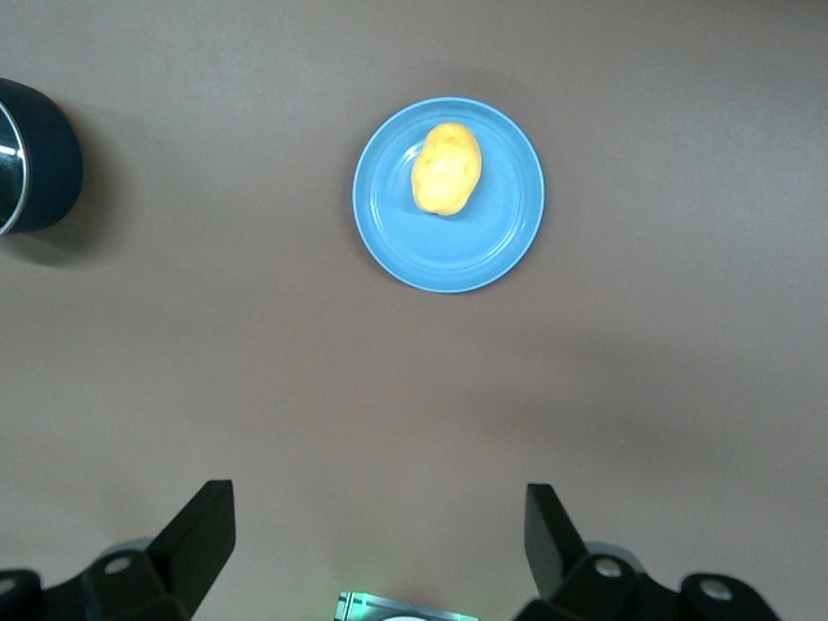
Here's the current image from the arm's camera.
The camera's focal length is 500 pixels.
Compute the depth of the potato in camera coordinates.
A: 48.4 cm
B: 79.2 cm
A
gripper aperture needed for the potato?
A: 3.1 cm
B: 6.5 cm
C: 2.1 cm
D: 4.5 cm
B
